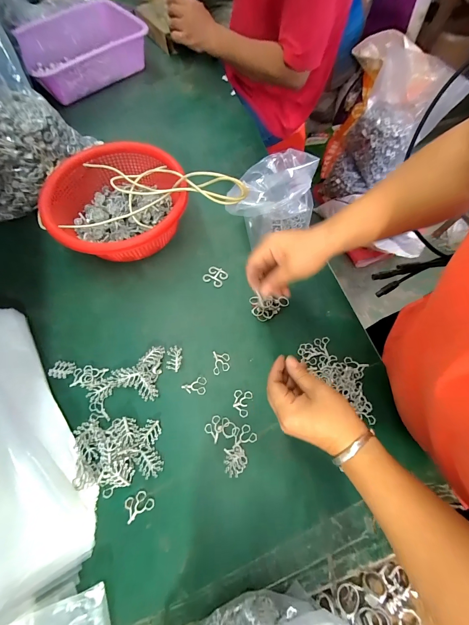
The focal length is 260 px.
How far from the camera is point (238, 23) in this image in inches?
24.98

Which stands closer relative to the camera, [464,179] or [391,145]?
[464,179]

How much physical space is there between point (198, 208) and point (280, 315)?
26.3cm

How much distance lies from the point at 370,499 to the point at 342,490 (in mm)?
125

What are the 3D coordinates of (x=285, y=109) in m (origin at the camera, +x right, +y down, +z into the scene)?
(0.162, -0.645, 0.840)

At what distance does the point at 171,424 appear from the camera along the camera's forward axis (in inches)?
14.37

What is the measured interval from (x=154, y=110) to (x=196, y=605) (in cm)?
88.8

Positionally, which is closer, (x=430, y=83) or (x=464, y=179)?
(x=464, y=179)

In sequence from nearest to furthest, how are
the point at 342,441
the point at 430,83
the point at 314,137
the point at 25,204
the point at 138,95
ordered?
1. the point at 342,441
2. the point at 25,204
3. the point at 138,95
4. the point at 430,83
5. the point at 314,137

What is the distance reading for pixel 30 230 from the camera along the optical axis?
1.696 feet

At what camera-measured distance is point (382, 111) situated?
1.063m

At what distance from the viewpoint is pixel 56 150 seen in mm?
472

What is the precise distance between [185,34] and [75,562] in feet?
3.330

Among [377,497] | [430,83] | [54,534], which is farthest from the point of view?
[430,83]

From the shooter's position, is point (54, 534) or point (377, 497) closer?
point (377, 497)

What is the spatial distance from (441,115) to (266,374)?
1.240m

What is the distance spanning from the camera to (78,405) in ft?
1.224

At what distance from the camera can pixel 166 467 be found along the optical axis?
344 mm

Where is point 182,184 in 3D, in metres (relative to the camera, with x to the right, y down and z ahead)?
(-0.079, -0.194, 0.400)

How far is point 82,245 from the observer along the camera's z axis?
0.382m

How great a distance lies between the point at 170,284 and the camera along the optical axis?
18.05 inches

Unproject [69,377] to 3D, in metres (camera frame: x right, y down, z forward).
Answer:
(-0.241, 0.095, 0.386)

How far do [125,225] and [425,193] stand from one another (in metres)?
0.440
